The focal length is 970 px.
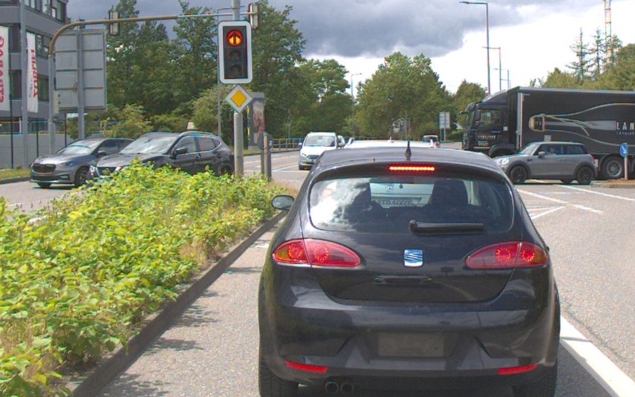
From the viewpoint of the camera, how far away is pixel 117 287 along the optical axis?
7161 millimetres

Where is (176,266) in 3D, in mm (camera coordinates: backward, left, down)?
(-8771, 1254, 572)

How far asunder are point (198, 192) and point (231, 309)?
5515 millimetres

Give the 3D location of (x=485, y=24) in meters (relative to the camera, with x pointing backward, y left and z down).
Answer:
(-65.79, -11.64, -11.44)

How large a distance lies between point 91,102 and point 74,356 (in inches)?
1508

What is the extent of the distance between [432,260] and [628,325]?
364cm

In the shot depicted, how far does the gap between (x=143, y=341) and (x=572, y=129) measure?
1292 inches

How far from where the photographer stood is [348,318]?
499 cm

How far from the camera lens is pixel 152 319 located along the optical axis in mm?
7601

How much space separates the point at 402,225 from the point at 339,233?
18.0 inches

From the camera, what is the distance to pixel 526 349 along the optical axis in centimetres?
514

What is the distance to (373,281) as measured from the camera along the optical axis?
510cm

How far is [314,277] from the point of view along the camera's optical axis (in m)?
5.18

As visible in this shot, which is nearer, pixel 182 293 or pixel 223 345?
pixel 223 345

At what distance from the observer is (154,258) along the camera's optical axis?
847 cm

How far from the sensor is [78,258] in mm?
7862

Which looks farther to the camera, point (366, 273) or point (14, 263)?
point (14, 263)

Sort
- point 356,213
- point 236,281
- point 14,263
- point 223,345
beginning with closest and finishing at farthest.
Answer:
point 356,213 < point 223,345 < point 14,263 < point 236,281

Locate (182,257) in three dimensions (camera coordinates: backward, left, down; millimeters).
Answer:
(-10088, 1384, 567)

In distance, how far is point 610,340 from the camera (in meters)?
7.44

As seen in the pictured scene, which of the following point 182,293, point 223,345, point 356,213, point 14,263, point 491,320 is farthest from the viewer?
point 182,293

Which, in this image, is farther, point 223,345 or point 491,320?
point 223,345

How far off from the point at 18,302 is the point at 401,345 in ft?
8.88
